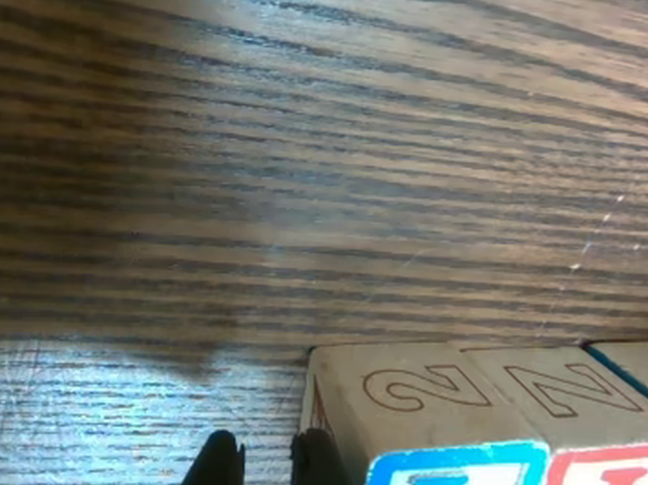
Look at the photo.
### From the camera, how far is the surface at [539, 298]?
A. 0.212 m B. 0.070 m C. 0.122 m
C.

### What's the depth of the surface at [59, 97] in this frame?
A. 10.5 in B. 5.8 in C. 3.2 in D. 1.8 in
C.

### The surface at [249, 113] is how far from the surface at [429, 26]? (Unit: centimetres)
3.1 cm.

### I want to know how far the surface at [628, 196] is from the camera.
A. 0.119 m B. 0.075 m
A.

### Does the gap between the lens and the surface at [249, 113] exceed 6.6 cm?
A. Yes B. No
A.

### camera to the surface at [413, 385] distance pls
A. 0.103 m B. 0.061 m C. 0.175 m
A.

